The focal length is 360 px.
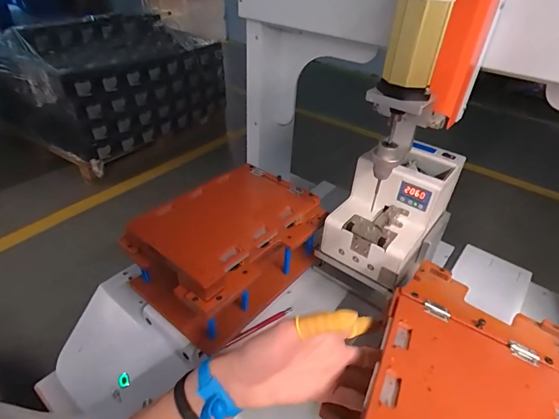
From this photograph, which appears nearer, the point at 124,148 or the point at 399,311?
the point at 399,311

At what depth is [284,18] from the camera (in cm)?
68.0

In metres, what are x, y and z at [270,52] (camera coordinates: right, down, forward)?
(-0.016, -0.289, 0.657)

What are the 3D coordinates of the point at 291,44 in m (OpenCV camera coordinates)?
(0.022, -0.295, 0.638)

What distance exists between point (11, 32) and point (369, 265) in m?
2.428

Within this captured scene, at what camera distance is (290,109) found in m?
0.754

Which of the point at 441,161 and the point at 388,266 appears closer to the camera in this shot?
the point at 388,266

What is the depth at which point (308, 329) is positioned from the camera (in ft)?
0.967

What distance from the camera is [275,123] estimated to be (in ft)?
2.526

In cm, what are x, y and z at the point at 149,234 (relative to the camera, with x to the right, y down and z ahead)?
(-17.6, 3.3, 48.5)

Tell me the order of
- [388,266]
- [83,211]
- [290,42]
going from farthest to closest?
1. [83,211]
2. [290,42]
3. [388,266]

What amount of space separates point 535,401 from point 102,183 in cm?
221.0

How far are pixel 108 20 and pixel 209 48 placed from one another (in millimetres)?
709

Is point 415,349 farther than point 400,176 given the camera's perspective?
No

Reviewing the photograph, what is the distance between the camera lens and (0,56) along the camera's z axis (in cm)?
194.7

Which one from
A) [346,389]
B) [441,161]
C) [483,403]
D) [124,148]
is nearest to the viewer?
[483,403]

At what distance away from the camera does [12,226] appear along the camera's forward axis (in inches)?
70.47

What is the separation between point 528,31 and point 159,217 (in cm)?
50.4

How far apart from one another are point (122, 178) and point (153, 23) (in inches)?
43.57

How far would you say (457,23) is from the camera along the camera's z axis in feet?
1.168

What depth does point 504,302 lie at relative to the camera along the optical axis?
61.7 cm

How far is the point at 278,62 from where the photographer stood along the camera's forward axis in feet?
2.190

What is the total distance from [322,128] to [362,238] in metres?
0.376
